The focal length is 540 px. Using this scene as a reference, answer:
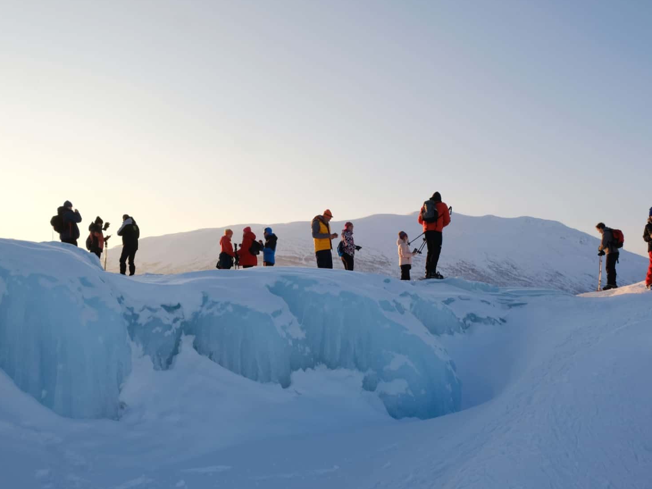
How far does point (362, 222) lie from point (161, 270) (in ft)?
66.7

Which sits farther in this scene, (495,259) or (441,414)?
(495,259)

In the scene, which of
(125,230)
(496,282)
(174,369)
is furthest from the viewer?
(496,282)

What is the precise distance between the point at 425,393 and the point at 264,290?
2524 millimetres

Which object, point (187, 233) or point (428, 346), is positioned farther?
point (187, 233)

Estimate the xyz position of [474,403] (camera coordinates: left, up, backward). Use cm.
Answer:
(-202, -216, -738)

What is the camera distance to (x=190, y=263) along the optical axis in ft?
121

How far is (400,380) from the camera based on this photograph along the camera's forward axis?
7.04m

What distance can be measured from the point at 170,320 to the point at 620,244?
1025 cm

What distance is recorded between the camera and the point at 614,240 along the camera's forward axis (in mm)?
12013

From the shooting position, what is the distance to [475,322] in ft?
29.7

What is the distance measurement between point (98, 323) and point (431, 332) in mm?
4973

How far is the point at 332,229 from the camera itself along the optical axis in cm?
4243

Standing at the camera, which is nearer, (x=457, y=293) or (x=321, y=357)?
(x=321, y=357)

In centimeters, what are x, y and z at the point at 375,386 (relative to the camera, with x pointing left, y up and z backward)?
(-64, -184, -698)

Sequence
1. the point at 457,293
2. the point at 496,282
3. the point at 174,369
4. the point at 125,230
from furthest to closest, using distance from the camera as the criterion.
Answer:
the point at 496,282, the point at 125,230, the point at 457,293, the point at 174,369

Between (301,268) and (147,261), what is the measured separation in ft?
109

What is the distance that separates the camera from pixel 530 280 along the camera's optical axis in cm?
4486

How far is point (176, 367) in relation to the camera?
6.14 metres

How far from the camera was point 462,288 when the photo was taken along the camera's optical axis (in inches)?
418

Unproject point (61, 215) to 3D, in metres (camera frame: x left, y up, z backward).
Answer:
(5.37, 0.59, -10.84)

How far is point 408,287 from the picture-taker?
29.8 feet

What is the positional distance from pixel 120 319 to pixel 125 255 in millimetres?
6647
